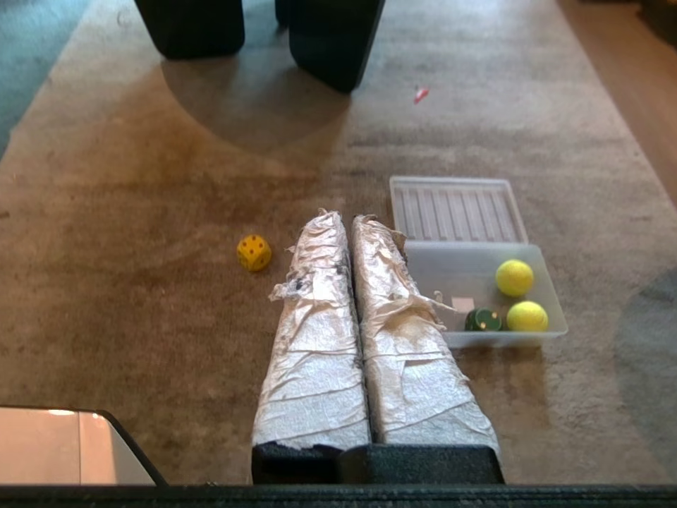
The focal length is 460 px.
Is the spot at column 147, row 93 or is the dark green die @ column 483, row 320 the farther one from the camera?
spot at column 147, row 93

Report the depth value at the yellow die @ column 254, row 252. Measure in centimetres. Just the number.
83.4

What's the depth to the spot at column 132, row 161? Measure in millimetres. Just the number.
1005

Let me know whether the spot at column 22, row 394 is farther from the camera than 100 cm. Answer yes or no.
No

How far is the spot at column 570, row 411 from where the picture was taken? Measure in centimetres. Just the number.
77.2

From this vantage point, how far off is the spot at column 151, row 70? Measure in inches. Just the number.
47.2

